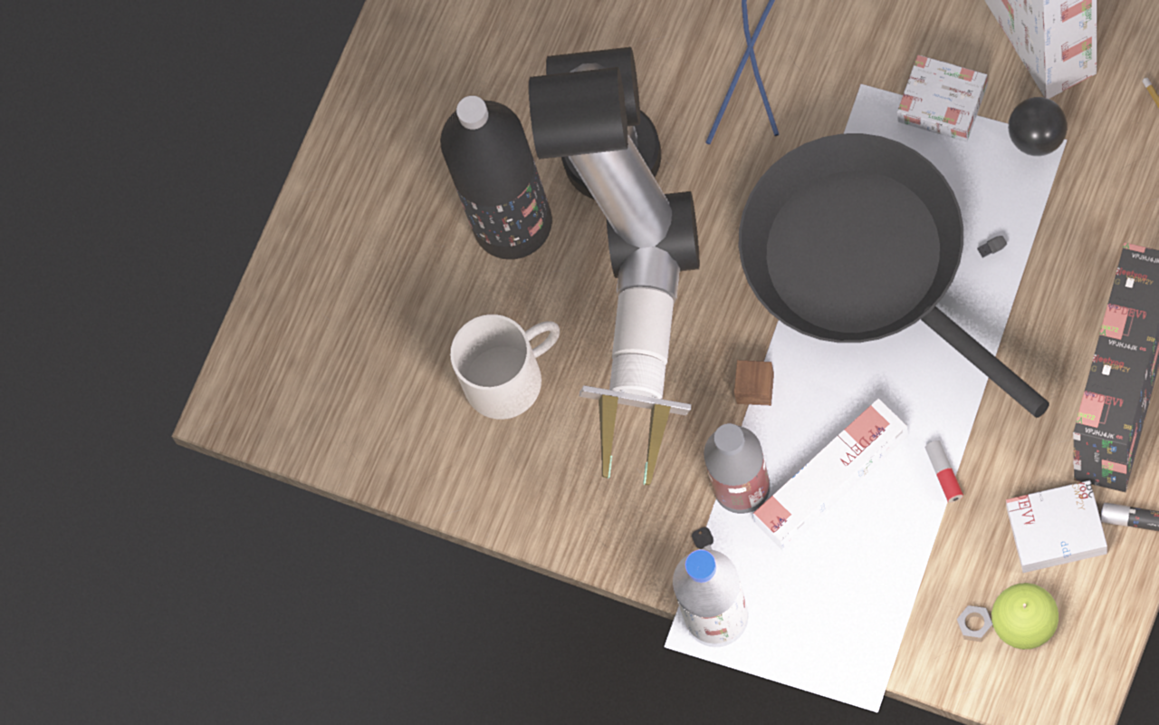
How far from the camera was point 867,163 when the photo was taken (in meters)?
4.382

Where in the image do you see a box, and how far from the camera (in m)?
(830, 474), 4.246 m

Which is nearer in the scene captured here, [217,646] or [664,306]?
[664,306]

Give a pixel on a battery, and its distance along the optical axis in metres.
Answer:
(1130,517), 4.209 metres

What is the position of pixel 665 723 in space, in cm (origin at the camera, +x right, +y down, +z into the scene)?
(10.8, 45.5, 513.1)

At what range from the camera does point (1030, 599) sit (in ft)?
13.612

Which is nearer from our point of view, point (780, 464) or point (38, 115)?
point (780, 464)

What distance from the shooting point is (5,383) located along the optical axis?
5394 mm

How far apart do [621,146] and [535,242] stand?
1.261ft

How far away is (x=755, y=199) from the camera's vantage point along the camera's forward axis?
4.357 m

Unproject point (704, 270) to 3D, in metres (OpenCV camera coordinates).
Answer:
(0.134, -0.099, 4.379)

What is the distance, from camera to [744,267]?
4325 millimetres

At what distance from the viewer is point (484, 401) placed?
4301 mm

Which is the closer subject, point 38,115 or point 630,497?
point 630,497

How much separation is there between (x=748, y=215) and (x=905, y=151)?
0.182 metres

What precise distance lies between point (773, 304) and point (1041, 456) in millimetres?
327

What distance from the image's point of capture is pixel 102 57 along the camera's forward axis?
553.9 centimetres

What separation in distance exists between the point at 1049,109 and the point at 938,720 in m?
1.047

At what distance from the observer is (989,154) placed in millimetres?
4384
